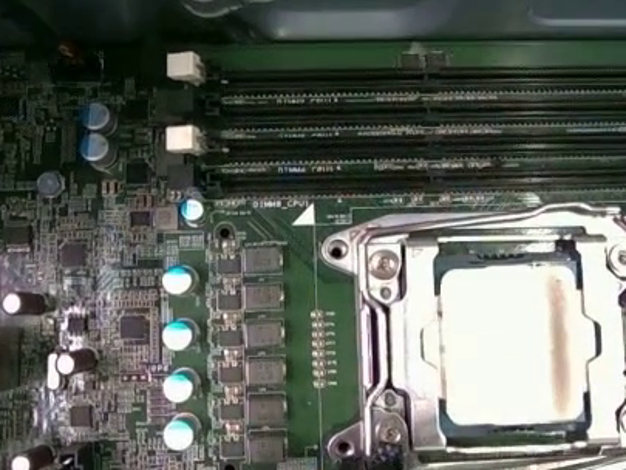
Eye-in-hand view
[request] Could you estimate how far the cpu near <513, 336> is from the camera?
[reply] The camera is separated from the cpu near <513, 336> by 16.9 cm.
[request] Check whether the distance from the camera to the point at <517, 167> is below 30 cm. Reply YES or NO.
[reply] YES
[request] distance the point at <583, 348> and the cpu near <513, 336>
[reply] The segment joining the point at <583, 348> and the cpu near <513, 336> has a length of 2.1 cm.
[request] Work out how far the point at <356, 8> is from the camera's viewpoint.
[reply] The depth at the point at <356, 8> is 17.4 cm.
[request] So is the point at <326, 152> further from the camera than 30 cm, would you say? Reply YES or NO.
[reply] NO
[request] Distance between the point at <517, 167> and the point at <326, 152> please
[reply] The point at <326, 152> lies at a distance from the point at <517, 167> of about 5.7 cm.
